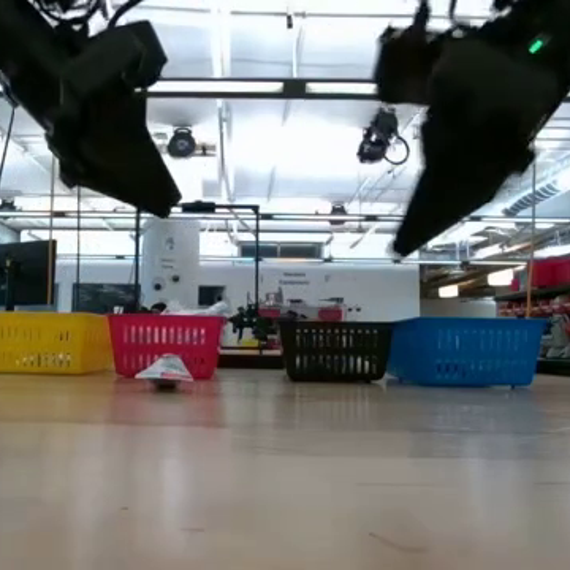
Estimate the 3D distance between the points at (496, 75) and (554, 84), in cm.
2.5
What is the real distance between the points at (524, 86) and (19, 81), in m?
0.31
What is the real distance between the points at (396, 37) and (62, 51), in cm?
22.2
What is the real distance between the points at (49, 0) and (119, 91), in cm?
10.1
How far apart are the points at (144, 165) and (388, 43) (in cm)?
17.5
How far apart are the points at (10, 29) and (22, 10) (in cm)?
1.8
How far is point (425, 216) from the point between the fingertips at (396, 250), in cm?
2.9
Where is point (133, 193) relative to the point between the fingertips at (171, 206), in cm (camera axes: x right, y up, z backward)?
-3.2, 1.2, -1.2
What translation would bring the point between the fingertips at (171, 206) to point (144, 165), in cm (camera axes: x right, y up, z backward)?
-1.5, 2.3, 3.6
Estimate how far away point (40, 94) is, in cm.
35.7
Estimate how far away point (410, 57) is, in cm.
31.1
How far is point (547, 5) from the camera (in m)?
0.29
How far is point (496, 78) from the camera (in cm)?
23.8
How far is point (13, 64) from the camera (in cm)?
35.0
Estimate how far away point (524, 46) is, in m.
0.29
